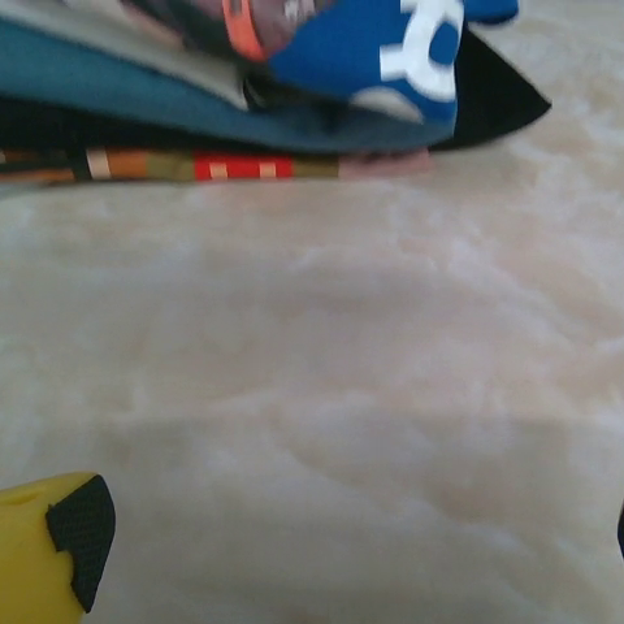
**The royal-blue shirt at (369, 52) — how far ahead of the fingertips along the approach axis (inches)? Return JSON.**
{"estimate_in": 3.4}

